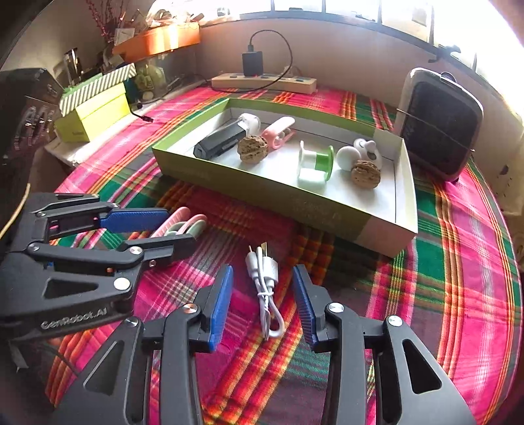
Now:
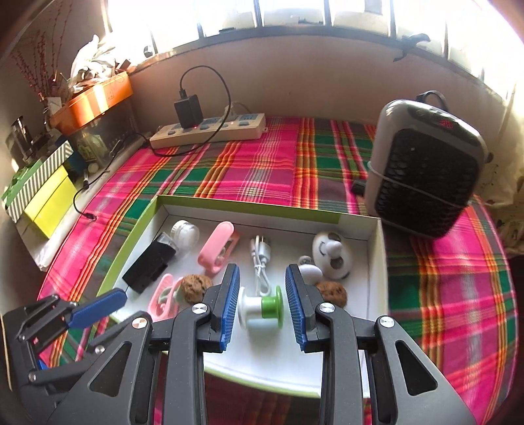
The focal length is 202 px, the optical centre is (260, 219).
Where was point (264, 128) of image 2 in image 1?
[315, 89]
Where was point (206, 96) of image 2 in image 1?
[268, 56]
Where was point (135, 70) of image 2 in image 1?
[206, 24]
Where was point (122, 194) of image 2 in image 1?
[181, 108]
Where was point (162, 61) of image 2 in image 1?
[232, 22]
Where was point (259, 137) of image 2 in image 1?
[310, 93]
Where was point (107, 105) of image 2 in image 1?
[177, 44]
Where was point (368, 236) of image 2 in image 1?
[394, 154]
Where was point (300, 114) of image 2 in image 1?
[345, 88]
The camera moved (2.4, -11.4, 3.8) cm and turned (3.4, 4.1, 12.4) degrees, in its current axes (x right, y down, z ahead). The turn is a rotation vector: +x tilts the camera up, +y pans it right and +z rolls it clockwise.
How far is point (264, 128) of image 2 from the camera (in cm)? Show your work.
In image 1: (315, 89)
Lens distortion: too large to triangulate
Depth ≈ 36.4 cm
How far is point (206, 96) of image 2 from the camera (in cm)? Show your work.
In image 1: (268, 56)
Lens distortion: too large to triangulate
Depth ≈ 40.2 cm
